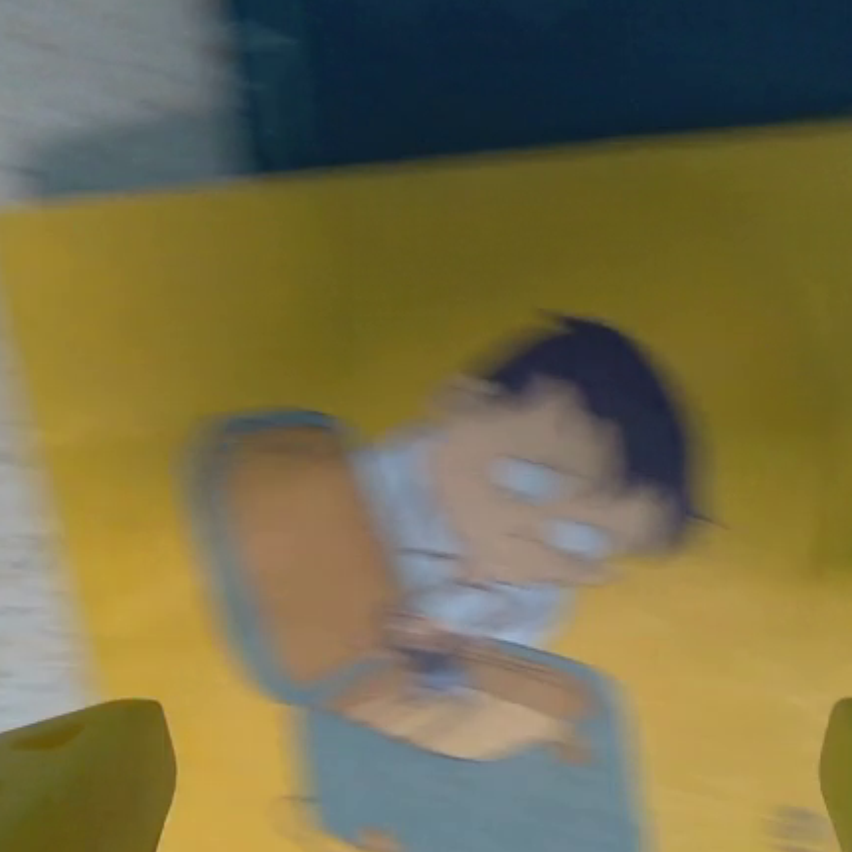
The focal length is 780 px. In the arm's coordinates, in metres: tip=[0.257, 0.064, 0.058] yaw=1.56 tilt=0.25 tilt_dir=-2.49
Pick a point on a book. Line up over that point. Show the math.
Book: pixel (481, 463)
Where the gripper would land: (526, 604)
Offset right in the image ≈ -0.006 m
Offset up in the image ≈ 0.025 m
Image right, in the arm's axes = (cos(yaw), sin(yaw)) = (cos(1.56), sin(1.56)) = (0.011, 1.000)
Image up, in the arm's axes = (-sin(yaw), cos(yaw)) = (-1.000, 0.011)
Move = offset right × image right + offset up × image up = -0.006 × (0.011, 1.000) + 0.025 × (-1.000, 0.011) = (-0.025, -0.006) m
Target = tip + move = (0.257, 0.064) + (-0.025, -0.006) = (0.232, 0.058) m
Distance to move = √((-0.025)² + (-0.006)²) = 0.026 m
Lined up before moving (within 0.02 m)? 0.026 ≥ 0.02, so no
